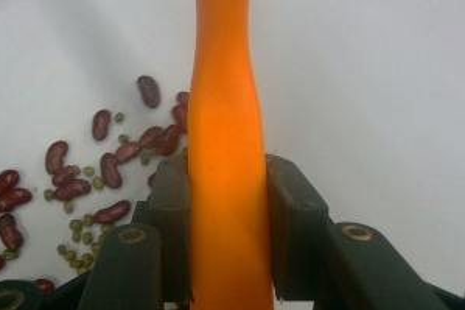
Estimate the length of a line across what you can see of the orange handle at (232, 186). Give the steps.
Physical size ≈ 1.9 cm
Endpoints: (192, 187), (265, 186)
Apparent size = √((265 - 192)² + (187 - 186)²) = 73 px
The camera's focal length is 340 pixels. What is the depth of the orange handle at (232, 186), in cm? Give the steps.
Depth = focal length × physical size / apparent size = 340 × 1.9 / 73 = 8.8 cm
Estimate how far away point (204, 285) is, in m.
0.09
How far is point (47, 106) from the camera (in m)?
0.16
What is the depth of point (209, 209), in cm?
8.7
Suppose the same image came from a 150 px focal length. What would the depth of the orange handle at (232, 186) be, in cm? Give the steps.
Depth = focal length × physical size / apparent size = 150 × 1.9 / 73 = 3.9 cm
